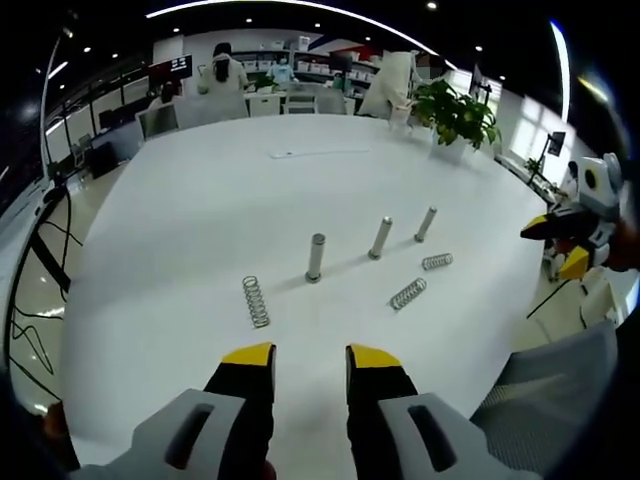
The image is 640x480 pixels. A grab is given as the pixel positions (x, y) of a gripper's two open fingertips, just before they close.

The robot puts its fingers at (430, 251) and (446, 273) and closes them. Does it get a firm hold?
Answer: Yes

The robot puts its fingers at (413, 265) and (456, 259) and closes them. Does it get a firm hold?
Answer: Yes

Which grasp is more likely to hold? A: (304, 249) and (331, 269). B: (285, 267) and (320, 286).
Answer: A

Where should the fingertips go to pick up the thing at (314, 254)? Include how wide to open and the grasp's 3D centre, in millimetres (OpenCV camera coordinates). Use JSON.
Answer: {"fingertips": [[299, 252], [332, 269]], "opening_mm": 39, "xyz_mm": [1, 11, 209]}

